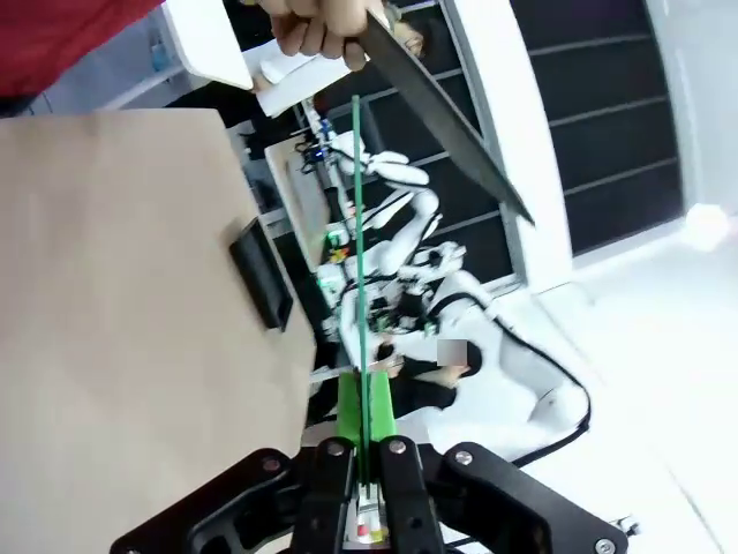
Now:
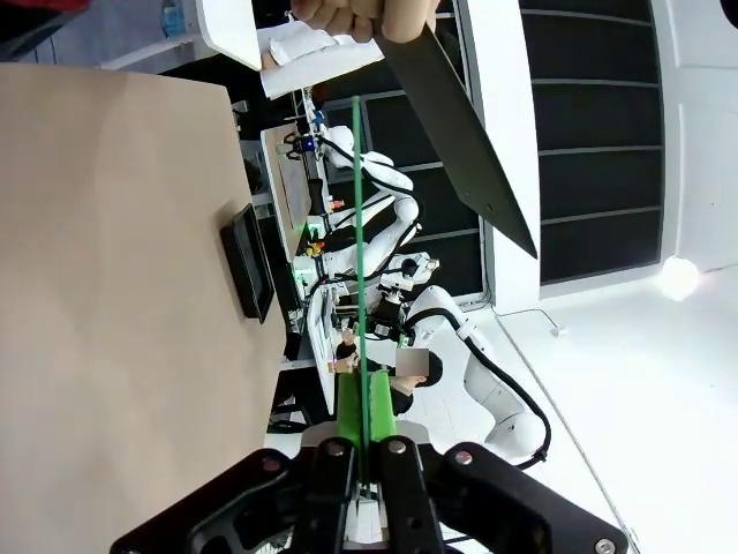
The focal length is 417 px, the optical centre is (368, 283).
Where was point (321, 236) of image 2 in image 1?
[343, 242]
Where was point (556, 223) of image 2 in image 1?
[578, 191]
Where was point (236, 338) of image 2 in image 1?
[260, 351]
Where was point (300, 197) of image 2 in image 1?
[317, 208]
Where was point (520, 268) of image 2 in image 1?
[547, 243]
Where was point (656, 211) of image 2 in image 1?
[674, 163]
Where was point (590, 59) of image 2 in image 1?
[581, 22]
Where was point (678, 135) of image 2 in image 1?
[681, 83]
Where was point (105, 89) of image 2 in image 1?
[86, 131]
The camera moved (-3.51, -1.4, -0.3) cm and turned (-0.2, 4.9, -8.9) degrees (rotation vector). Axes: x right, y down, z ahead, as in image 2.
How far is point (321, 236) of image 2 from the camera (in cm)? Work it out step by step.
In image 1: (343, 242)
Lens distortion: small
Corrected for the turn = (343, 242) rotated by (0.2, -4.9, 8.9) degrees = (314, 234)
Disparity in x = 314 - 321 = -7 px, too small to triangulate
Depth by eye ≈ 262.7 cm
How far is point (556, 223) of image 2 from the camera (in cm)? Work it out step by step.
In image 1: (578, 191)
Lens distortion: too large to triangulate
Depth by eye ≈ 506.3 cm
